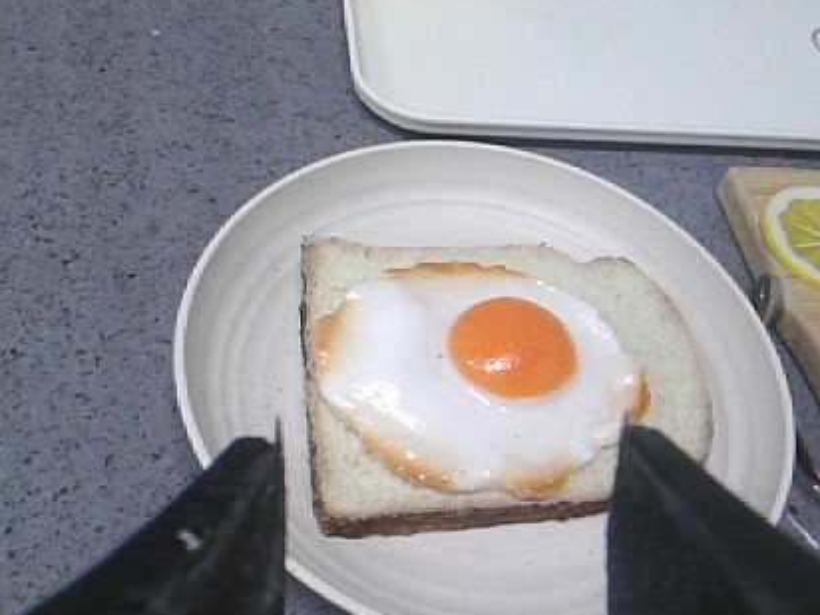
**Width across the egg, please. Report lengths in cm.**
The breadth of the egg is about 9.0 centimetres.

